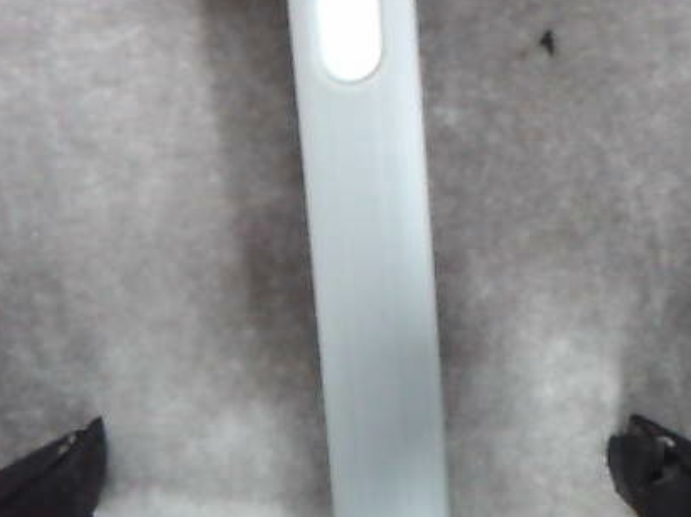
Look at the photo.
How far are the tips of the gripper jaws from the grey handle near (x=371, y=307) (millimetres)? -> 31 mm in a straight line.
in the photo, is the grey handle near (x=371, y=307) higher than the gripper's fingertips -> Yes.
